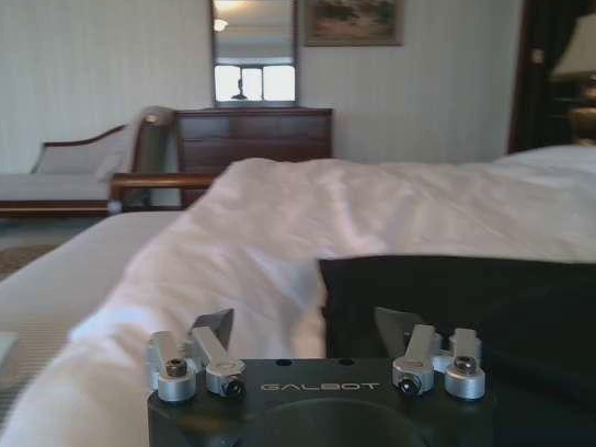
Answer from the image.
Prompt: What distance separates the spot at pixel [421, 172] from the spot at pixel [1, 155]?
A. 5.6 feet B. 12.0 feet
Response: B

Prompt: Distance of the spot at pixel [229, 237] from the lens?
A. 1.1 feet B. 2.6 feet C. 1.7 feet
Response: C

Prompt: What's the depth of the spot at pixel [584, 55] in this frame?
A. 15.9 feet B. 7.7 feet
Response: B

